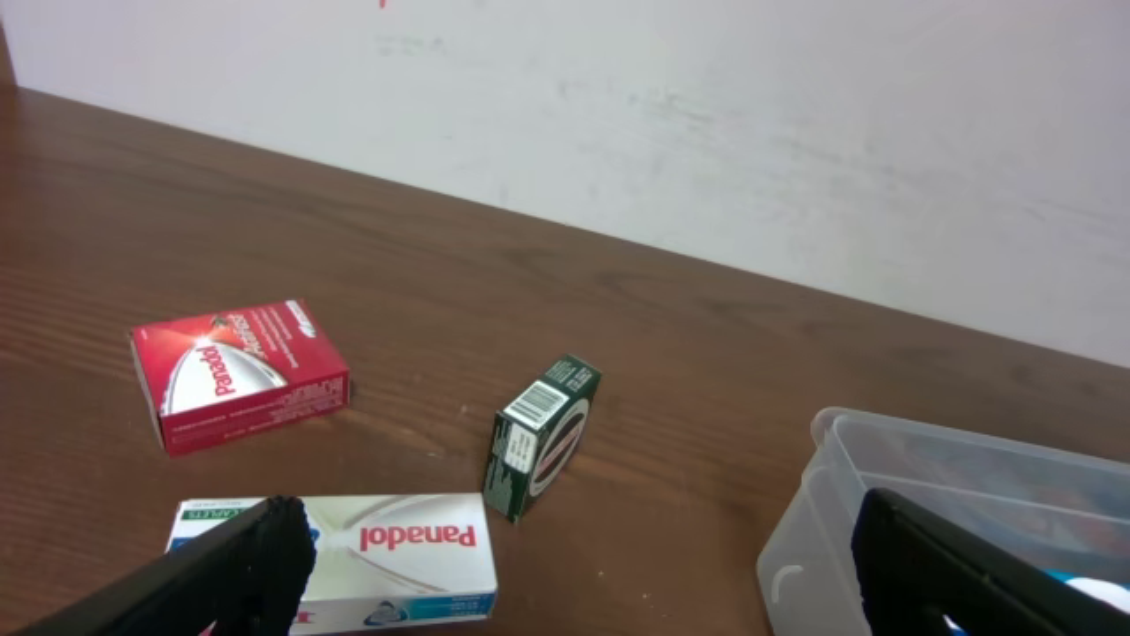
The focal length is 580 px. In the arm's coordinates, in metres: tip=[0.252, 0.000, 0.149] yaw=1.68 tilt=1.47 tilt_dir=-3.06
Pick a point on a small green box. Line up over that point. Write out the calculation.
Small green box: pixel (539, 424)
Spot straight below the gripper: below the image
Gap right in the image ≈ 0.012 m
Gap up in the image ≈ 0.131 m
Image right, in the arm's axes = (cos(yaw), sin(yaw)) = (cos(1.68), sin(1.68)) = (-0.109, 0.994)
Image up, in the arm's axes = (-sin(yaw), cos(yaw)) = (-0.994, -0.109)
Move = gap right * image right + gap up * image up = 0.012 * (-0.109, 0.994) + 0.131 * (-0.994, -0.109) = (-0.132, -0.002) m
Target = tip + move = (0.252, 0.000) + (-0.132, -0.002) = (0.120, -0.002) m
Distance to move = sqrt((-0.132)^2 + (-0.002)^2) = 0.132 m
Lined up to begin with (within 0.02 m)? 0.132 >= 0.02, so no
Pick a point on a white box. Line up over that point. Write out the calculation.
White box: pixel (401, 545)
Spot straight below the gripper: below the image
Gap right in the image ≈ -0.034 m
Gap up in the image ≈ 0.086 m
Image right, in the arm's axes = (cos(yaw), sin(yaw)) = (cos(1.68), sin(1.68)) = (-0.109, 0.994)
Image up, in the arm's axes = (-sin(yaw), cos(yaw)) = (-0.994, -0.109)
Move = gap right * image right + gap up * image up = -0.034 * (-0.109, 0.994) + 0.086 * (-0.994, -0.109) = (-0.082, -0.043) m
Target = tip + move = (0.252, 0.000) + (-0.082, -0.043) = (0.170, -0.043) m
Distance to move = sqrt((-0.082)^2 + (-0.043)^2) = 0.093 m
Lined up to begin with (within 0.02 m)? 0.093 >= 0.02, so no
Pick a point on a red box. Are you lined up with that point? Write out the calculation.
Red box: pixel (241, 368)
Spot straight below the gripper: below the image
Gap right in the image ≈ -0.136 m
Gap up in the image ≈ 0.168 m
Image right, in the arm's axes = (cos(yaw), sin(yaw)) = (cos(1.68), sin(1.68)) = (-0.109, 0.994)
Image up, in the arm's axes = (-sin(yaw), cos(yaw)) = (-0.994, -0.109)
Move = gap right * image right + gap up * image up = -0.136 * (-0.109, 0.994) + 0.168 * (-0.994, -0.109) = (-0.152, -0.153) m
Target = tip + move = (0.252, 0.000) + (-0.152, -0.153) = (0.100, -0.153) m
Distance to move = sqrt((-0.152)^2 + (-0.153)^2) = 0.216 m
Lined up (within 0.02 m)? 0.216 >= 0.02, so no
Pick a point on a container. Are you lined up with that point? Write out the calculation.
Container: pixel (1037, 497)
Spot straight below the gripper: below the image
Gap right in the image ≈ 0.265 m
Gap up in the image ≈ 0.132 m
Image right, in the arm's axes = (cos(yaw), sin(yaw)) = (cos(1.68), sin(1.68)) = (-0.109, 0.994)
Image up, in the arm's axes = (-sin(yaw), cos(yaw)) = (-0.994, -0.109)
Move = gap right * image right + gap up * image up = 0.265 * (-0.109, 0.994) + 0.132 * (-0.994, -0.109) = (-0.160, 0.249) m
Target = tip + move = (0.252, 0.000) + (-0.160, 0.249) = (0.092, 0.249) m
Distance to move = sqrt((-0.160)^2 + 0.249^2) = 0.296 m
Lined up (within 0.02 m)? 0.296 >= 0.02, so no
